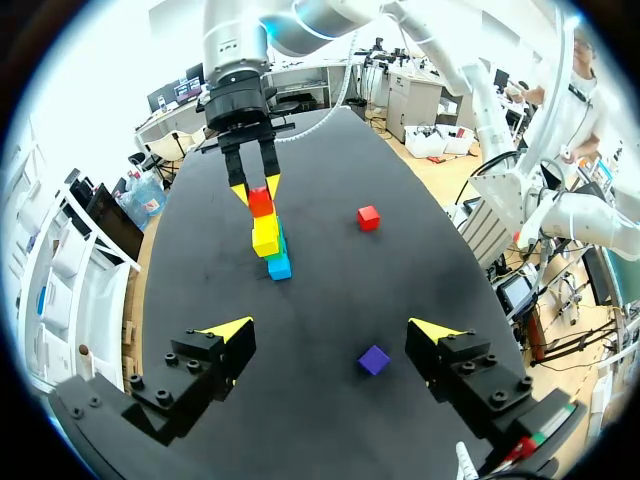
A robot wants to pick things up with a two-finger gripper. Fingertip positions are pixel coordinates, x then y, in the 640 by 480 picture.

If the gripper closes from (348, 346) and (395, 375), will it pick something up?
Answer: Yes

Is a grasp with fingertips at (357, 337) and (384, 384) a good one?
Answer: Yes

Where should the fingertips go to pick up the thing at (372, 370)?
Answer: [[358, 374], [385, 347]]

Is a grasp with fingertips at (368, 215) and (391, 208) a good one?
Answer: No

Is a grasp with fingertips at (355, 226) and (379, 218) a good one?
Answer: Yes

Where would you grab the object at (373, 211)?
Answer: [[349, 229], [381, 212]]

